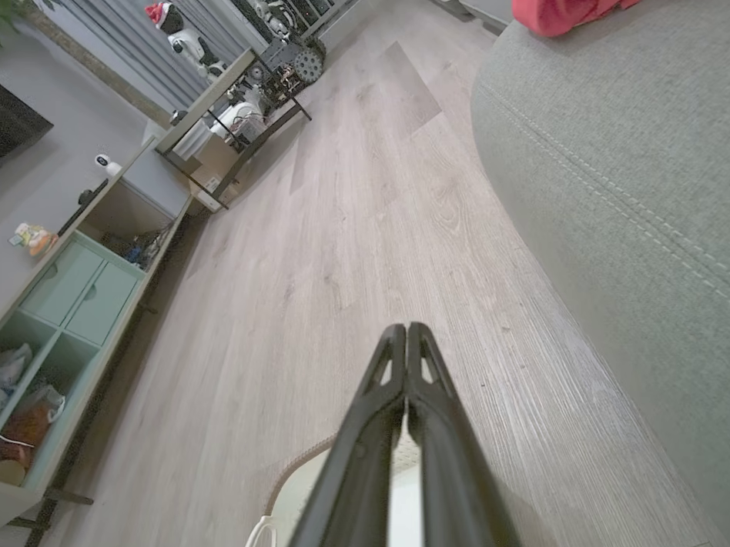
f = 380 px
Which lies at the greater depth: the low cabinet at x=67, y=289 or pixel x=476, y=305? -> The low cabinet at x=67, y=289
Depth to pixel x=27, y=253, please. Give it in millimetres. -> About 1973 millimetres
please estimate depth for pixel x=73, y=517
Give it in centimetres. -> About 136.9 centimetres
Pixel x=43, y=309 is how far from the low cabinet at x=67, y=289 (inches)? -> About 5.0 inches
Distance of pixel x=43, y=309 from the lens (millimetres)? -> About 1510 millimetres
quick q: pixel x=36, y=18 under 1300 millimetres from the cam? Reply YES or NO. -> NO
